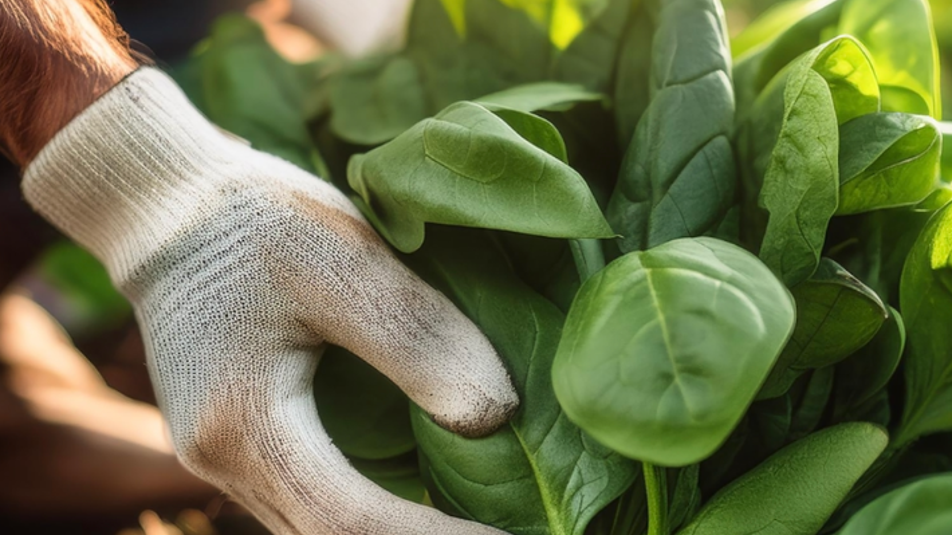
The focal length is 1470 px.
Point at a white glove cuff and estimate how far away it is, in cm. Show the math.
Location: (129, 172)
Endpoints: (54, 224), (204, 120)
Apparent size = √((204 - 54)² + (224 - 120)²) = 183 px
Actual size ≈ 6.1 cm
Distance from the camera = focal length × actual size / apparent size = 1470 × 6.1 / 183 = 49.0 cm
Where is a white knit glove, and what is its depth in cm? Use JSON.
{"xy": [267, 335], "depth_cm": 46.8}
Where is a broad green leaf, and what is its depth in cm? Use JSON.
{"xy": [538, 437], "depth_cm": 45.2}
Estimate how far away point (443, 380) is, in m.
0.447
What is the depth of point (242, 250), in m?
0.467
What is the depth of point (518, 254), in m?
0.480
